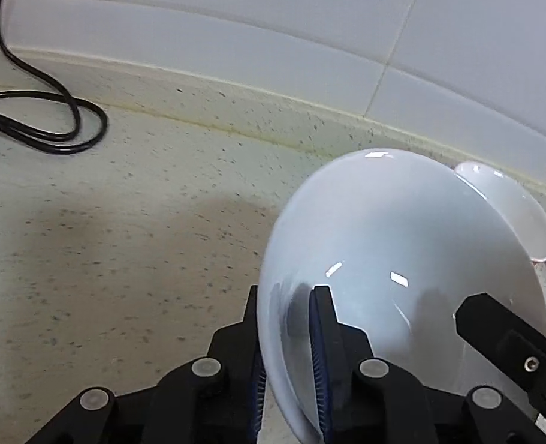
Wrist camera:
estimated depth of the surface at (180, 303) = 20 cm
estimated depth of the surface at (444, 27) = 24 cm
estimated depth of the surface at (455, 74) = 27 cm
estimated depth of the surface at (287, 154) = 32 cm
